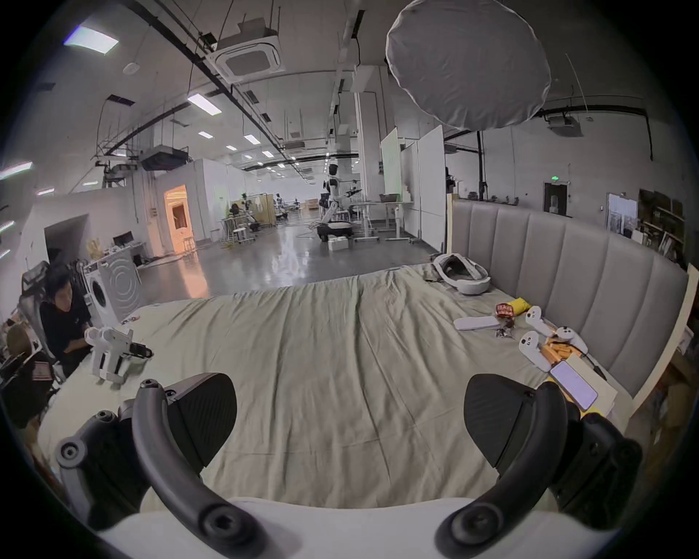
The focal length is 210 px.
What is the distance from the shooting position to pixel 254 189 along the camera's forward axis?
6.264 metres

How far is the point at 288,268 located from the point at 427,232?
2220 millimetres

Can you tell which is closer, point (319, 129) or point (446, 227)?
point (446, 227)

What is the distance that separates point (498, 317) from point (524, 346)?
15.8 cm

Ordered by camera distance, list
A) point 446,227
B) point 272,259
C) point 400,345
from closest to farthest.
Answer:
1. point 400,345
2. point 446,227
3. point 272,259

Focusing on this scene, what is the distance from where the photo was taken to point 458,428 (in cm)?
28.8

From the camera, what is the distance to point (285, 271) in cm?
280.3

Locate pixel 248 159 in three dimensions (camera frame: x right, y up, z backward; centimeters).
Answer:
(-362.8, 431.5, -603.2)

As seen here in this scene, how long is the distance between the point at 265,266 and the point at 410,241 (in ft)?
8.253

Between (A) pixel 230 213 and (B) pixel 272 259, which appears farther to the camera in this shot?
(A) pixel 230 213

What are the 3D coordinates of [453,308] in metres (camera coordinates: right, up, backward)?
(0.360, -0.098, -0.661)

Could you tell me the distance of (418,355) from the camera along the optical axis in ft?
1.607

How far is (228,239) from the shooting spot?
543.0 cm

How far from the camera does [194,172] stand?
4891 millimetres

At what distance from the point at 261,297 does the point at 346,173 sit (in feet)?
21.499

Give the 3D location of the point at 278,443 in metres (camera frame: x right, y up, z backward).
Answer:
(-0.132, -0.303, -0.290)

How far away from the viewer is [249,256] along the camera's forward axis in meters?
3.797

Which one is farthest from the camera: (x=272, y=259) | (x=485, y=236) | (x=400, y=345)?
(x=272, y=259)

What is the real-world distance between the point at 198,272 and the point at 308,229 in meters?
3.094

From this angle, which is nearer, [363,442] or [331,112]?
[363,442]

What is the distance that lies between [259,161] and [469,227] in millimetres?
7631

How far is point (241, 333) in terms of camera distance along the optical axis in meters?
0.624

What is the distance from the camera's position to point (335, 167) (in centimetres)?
368.4
